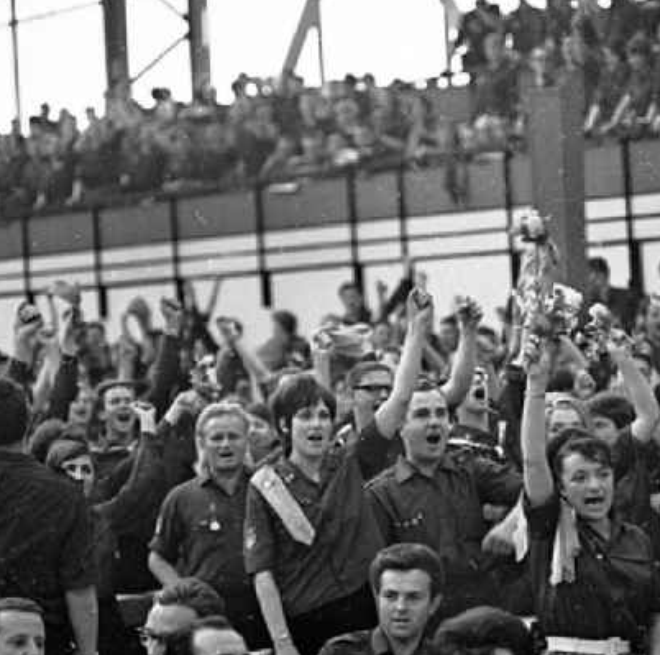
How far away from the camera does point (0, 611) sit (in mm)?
7560

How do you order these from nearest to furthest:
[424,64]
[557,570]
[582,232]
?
[557,570]
[582,232]
[424,64]

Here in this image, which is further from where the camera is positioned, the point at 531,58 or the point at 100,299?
the point at 100,299

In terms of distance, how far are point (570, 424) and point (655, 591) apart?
50.7 inches

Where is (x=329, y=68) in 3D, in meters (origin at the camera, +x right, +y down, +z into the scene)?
(-0.01, -3.37, 34.82)

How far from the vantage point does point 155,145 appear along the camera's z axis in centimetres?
2885

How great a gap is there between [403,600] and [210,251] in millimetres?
20751

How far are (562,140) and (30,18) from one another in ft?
72.0

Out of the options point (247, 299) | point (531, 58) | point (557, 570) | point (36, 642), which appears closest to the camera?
point (36, 642)

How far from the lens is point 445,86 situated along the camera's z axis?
86.9 feet

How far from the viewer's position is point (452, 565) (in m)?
10.0

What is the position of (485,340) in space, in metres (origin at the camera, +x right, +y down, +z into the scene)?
(0.86, 0.07, 14.91)

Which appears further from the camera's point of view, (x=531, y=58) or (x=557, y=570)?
(x=531, y=58)

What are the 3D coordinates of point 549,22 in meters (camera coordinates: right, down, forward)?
(1.96, -2.73, 23.97)

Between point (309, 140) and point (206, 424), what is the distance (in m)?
16.4

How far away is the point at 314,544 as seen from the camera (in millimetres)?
10010

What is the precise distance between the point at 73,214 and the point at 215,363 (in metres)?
11.8

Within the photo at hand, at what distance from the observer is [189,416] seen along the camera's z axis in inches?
494

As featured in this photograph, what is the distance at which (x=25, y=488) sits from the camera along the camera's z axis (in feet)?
31.5

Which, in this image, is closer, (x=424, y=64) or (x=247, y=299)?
(x=247, y=299)

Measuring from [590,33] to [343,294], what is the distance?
3.20m

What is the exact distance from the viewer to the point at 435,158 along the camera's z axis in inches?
995

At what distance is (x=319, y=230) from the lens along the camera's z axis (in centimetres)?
2712
